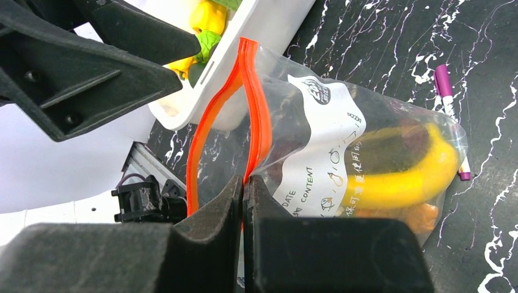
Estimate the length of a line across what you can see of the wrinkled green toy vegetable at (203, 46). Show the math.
True span ≈ 6.6 cm
Edge pixels: (196, 59), (212, 31)
Apparent span = √((212 - 196)² + (59 - 31)²) = 32 px
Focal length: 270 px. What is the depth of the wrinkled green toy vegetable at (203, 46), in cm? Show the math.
Depth = focal length · true span / apparent span = 270 · 6.6 / 32 = 55.7 cm
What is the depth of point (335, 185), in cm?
17.1
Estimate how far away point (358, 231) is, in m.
0.033
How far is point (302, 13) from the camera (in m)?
0.454
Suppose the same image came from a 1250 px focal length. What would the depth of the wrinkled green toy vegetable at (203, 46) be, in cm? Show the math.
Depth = focal length · true span / apparent span = 1250 · 6.6 / 32 = 257.8 cm
